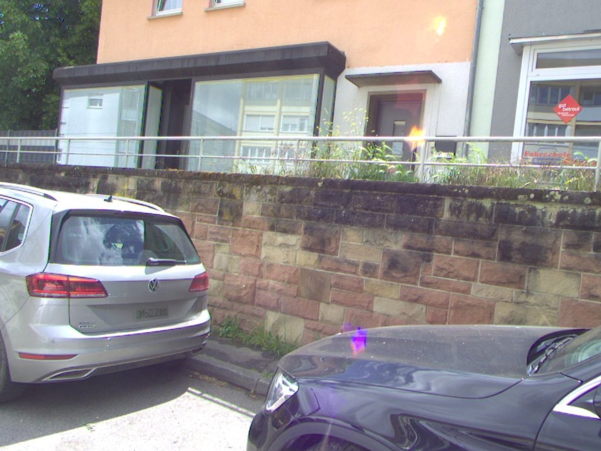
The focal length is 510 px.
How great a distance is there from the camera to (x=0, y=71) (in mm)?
15543

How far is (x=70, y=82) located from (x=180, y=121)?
3.37 meters

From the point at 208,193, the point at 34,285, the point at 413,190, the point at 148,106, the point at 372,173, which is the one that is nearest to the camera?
the point at 34,285

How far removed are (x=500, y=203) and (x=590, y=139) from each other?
0.85 m

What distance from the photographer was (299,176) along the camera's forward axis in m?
5.88

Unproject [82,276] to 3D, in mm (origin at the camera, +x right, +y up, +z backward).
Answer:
(-1538, -362, -3861)

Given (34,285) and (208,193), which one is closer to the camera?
(34,285)

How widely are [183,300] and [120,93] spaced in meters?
10.0

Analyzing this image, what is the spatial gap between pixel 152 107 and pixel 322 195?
8.83 metres

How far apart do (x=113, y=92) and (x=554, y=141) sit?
11.8 m

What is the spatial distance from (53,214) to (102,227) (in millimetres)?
347

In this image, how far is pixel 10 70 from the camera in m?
15.7

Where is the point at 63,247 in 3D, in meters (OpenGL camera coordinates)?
(-1.67, -0.16, -3.88)

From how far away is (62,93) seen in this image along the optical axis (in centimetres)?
1669

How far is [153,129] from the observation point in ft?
42.9

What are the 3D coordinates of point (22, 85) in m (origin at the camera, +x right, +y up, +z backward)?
(-7.55, 3.68, -15.31)

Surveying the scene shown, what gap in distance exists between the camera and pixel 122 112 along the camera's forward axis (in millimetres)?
13222

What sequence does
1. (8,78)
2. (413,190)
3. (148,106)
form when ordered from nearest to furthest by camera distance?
1. (413,190)
2. (148,106)
3. (8,78)

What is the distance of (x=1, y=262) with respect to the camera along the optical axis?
4.04 meters

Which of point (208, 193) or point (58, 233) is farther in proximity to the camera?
point (208, 193)

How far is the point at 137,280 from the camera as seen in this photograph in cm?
412

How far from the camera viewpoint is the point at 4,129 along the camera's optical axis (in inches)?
668

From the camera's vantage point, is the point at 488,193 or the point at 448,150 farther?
the point at 448,150
